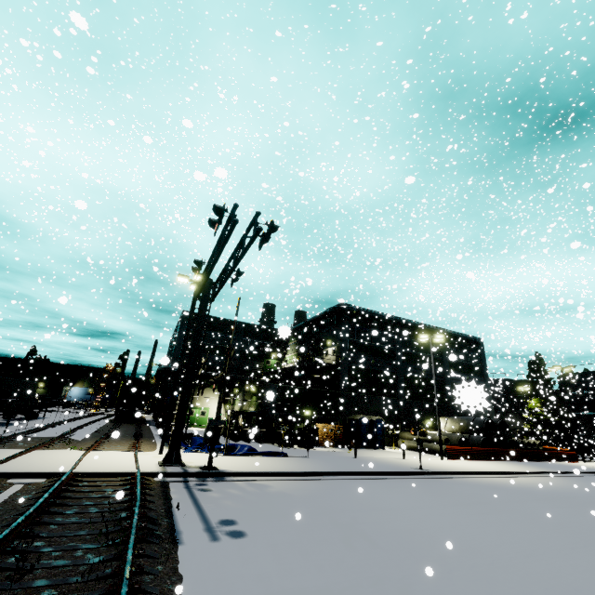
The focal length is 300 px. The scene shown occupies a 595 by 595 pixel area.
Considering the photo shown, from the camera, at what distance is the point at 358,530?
775 cm

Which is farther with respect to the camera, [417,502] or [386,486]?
[386,486]

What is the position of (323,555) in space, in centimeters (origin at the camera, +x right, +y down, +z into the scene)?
(55, 538, 620)

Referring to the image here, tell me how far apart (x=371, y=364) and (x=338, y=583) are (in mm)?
30060

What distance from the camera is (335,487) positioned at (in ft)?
40.4

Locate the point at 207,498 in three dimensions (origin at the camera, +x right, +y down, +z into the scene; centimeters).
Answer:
(-284, 637, 941)

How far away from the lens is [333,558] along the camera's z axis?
20.1ft

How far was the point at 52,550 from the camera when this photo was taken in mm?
5324

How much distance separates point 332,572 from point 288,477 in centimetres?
820

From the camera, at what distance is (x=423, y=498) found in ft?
38.2

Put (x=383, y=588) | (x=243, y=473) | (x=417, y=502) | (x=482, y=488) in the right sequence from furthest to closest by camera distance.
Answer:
(x=482, y=488), (x=243, y=473), (x=417, y=502), (x=383, y=588)

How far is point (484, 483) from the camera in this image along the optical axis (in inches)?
626

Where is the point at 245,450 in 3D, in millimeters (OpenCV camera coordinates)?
(-3171, 9398, 18281)

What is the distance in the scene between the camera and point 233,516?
8.05 meters

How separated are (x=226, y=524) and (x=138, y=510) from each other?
6.96 ft

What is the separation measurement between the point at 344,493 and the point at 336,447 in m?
17.4

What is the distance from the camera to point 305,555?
6.12 m

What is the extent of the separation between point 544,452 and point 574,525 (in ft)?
81.6

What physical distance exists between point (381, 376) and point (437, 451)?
9030 mm

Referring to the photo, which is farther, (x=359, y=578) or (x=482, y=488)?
(x=482, y=488)

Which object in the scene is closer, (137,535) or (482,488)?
(137,535)

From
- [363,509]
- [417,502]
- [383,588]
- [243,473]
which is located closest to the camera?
[383,588]

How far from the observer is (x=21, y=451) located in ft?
40.5
